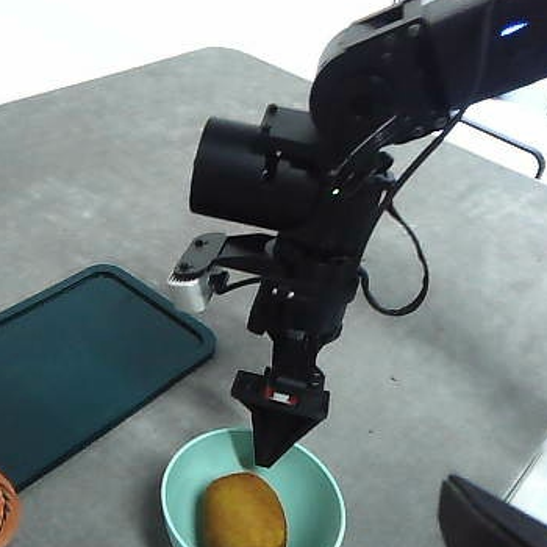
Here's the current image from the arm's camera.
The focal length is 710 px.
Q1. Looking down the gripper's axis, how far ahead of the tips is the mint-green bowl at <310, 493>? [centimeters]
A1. 31.7 cm forward.

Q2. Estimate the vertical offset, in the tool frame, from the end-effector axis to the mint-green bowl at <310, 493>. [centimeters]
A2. 20.8 cm down.

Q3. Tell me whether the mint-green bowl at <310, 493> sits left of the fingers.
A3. no

